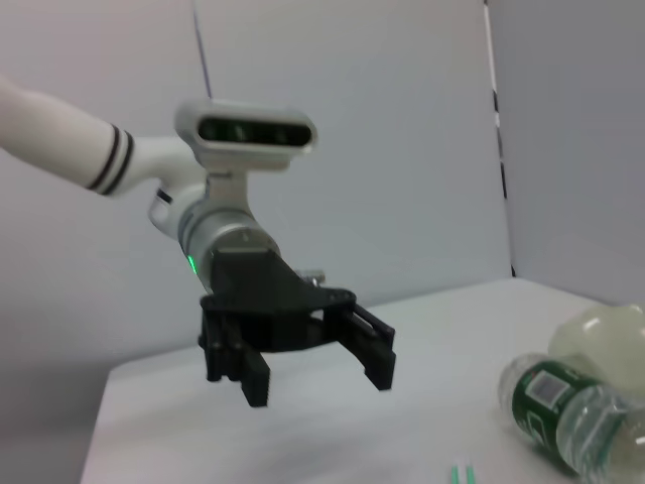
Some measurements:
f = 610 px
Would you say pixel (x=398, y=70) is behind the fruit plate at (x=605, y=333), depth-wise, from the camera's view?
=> Yes
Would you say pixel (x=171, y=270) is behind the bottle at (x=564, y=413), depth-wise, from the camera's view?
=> Yes
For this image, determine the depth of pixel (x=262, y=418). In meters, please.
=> 0.568 meters
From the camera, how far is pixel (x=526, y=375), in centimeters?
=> 44.6 centimeters
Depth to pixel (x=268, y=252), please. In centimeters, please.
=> 41.0 centimeters
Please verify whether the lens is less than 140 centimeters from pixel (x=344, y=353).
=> Yes
